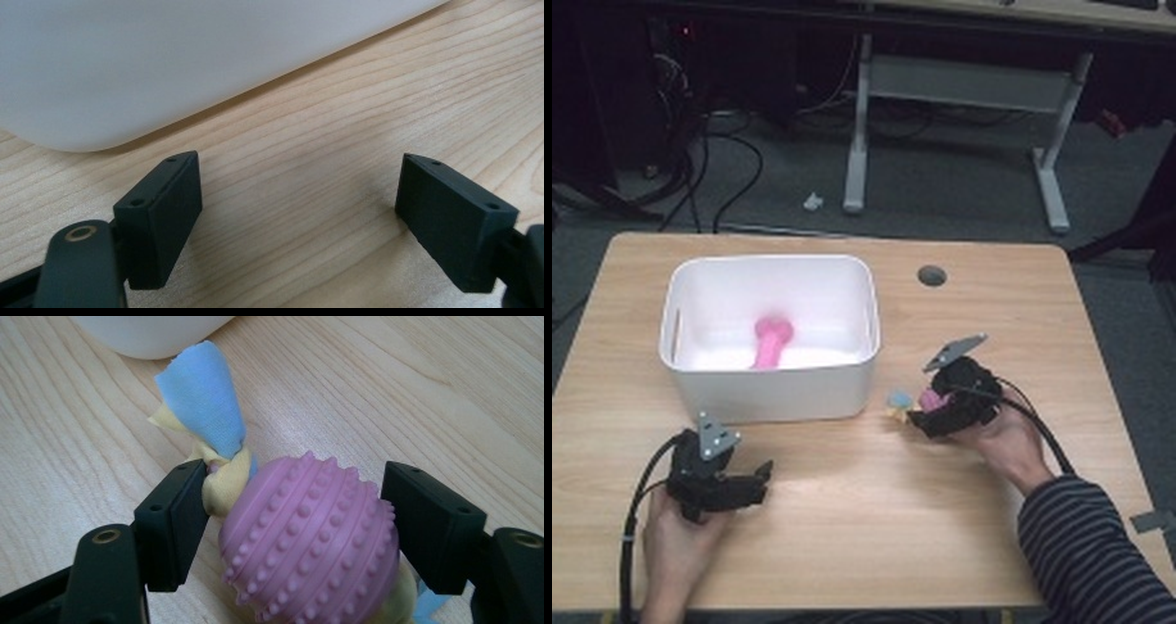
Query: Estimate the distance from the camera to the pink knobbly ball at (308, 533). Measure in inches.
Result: ~2.4 inches
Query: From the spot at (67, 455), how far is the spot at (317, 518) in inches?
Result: ~4.7 inches
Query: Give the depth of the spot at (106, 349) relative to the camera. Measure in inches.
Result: ~5.5 inches
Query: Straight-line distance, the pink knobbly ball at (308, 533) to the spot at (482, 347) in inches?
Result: ~6.8 inches
